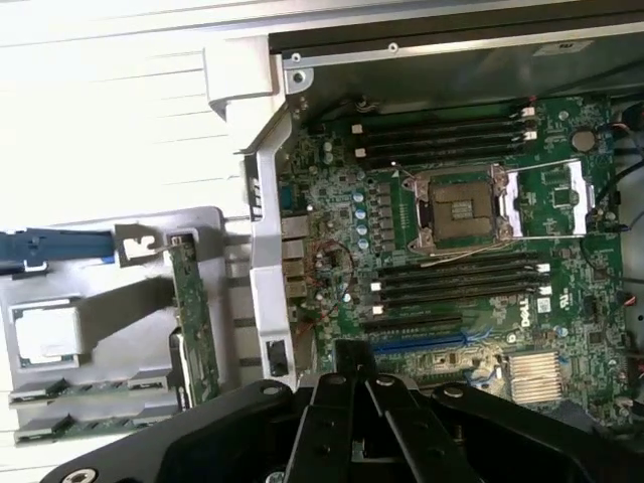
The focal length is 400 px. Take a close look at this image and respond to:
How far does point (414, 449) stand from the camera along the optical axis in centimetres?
7.6

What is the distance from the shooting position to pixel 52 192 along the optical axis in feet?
1.234

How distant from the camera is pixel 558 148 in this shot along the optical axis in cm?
34.9

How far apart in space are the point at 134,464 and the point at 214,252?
12.16 inches

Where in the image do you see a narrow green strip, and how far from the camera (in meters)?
(192, 321), 0.318 meters

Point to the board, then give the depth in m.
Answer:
[336,182], 0.354 m

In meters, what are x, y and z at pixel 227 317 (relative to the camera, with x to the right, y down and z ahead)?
(-0.090, 0.068, 0.379)

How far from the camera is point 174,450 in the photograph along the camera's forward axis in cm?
8.0

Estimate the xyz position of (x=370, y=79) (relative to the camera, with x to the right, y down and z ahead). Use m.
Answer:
(0.031, -0.105, 0.250)

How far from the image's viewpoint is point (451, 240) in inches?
13.91

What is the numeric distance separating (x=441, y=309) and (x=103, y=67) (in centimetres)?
38.5

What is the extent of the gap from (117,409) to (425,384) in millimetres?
294

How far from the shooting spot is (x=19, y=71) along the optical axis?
36.9cm

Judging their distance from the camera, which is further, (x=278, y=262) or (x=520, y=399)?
(x=520, y=399)

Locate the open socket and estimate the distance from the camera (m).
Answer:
(461,206), 0.352 m

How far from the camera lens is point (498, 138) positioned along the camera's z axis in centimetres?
34.6

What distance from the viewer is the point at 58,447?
384mm

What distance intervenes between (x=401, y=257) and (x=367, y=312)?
2.31 inches

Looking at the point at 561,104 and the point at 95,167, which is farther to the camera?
the point at 95,167

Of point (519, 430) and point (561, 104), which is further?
point (561, 104)
